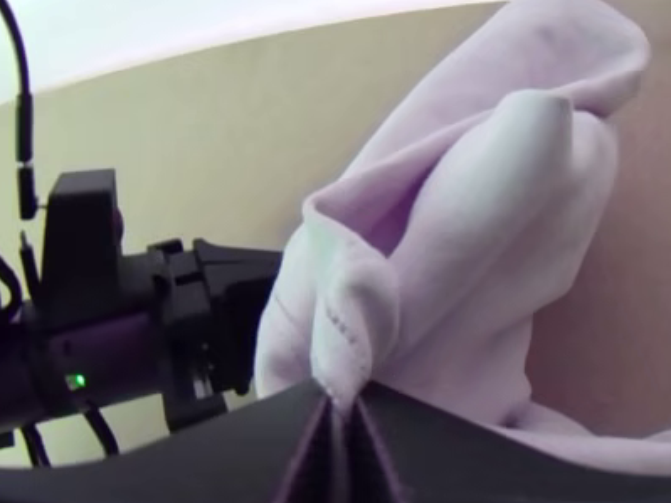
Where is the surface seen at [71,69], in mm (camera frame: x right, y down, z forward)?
(-293, -200, 571)

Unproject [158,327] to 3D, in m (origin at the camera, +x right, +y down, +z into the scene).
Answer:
(-0.074, 0.032, 0.235)

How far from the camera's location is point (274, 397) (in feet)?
0.291

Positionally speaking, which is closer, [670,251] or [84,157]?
[670,251]

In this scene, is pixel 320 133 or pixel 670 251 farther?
pixel 320 133

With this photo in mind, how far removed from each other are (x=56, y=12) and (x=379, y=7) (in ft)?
1.039

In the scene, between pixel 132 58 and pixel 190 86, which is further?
pixel 132 58

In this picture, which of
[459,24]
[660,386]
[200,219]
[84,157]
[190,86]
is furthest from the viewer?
[84,157]

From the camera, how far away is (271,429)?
0.237 ft

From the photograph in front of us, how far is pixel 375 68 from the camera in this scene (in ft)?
1.148

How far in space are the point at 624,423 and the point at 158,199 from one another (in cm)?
34.2

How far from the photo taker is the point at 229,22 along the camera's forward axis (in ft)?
1.461

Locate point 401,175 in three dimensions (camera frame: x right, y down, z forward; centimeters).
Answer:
(1.4, -1.6, 12.2)

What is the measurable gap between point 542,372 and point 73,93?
1.739 ft

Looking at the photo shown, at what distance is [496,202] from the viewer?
113 mm

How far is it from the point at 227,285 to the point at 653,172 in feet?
0.669

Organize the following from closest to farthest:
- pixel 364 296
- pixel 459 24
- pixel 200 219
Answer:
pixel 364 296 → pixel 459 24 → pixel 200 219

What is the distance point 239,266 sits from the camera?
25.5 cm

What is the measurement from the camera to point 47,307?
8.85 inches

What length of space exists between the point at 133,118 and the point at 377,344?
1.416 feet

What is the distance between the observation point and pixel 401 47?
345 mm

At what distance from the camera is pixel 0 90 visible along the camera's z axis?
651 millimetres
